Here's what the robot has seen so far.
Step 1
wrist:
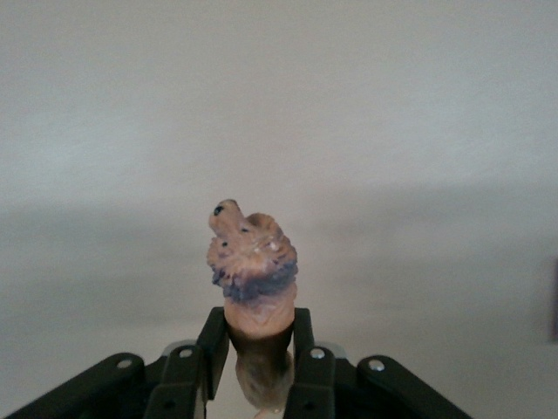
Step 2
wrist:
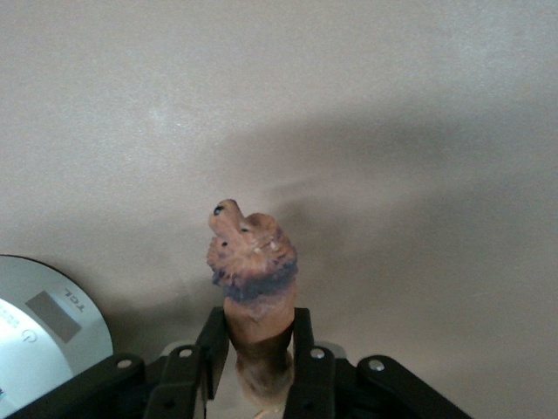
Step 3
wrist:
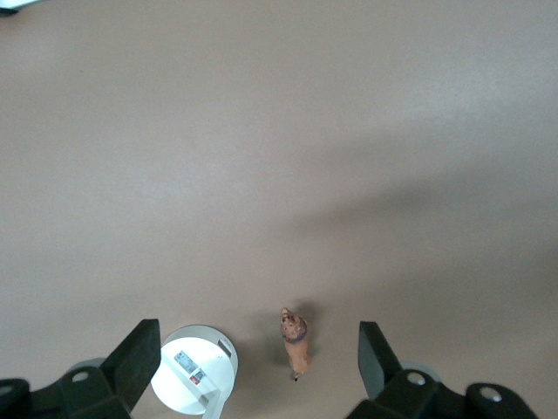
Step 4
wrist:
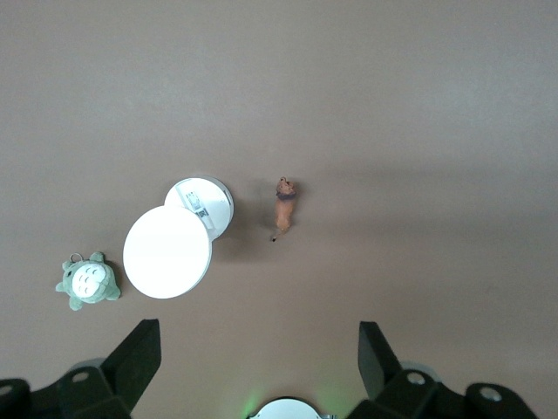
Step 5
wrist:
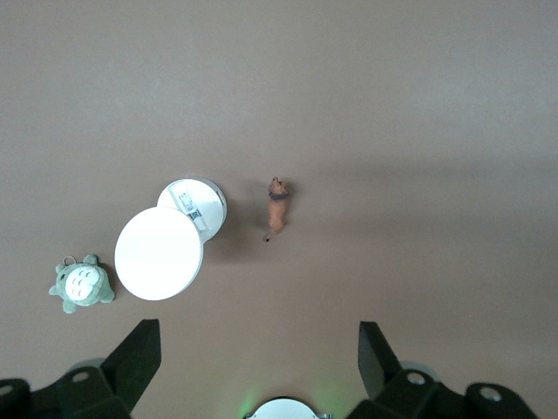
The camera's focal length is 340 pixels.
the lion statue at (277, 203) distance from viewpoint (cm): 56
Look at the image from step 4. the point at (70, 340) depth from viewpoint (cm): 71
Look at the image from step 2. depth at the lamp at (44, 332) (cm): 16
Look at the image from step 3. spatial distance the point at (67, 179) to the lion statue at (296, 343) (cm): 38
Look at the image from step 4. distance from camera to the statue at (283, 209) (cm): 56
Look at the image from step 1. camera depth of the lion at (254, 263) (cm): 11
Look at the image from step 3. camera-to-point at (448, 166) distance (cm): 46
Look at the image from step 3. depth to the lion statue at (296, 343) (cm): 43
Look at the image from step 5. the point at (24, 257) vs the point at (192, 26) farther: point at (24, 257)
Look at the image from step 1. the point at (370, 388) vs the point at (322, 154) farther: point at (322, 154)
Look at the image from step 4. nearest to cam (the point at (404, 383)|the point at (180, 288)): point at (404, 383)
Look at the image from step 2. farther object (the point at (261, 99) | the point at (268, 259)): point at (261, 99)
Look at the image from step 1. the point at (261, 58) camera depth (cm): 28
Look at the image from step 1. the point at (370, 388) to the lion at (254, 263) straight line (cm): 5
